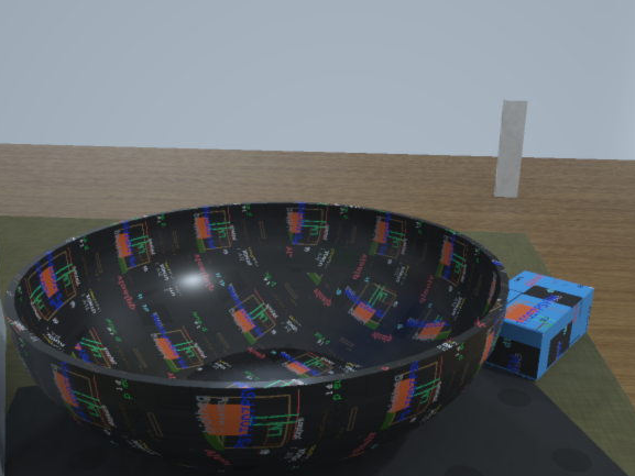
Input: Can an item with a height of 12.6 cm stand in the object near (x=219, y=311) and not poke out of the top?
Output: no
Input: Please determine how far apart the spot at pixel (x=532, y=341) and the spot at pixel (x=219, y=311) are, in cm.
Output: 18.8
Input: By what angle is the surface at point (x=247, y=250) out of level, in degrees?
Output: 66
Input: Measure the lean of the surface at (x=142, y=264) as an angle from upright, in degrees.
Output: 23
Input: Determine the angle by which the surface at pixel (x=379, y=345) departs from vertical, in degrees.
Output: 59
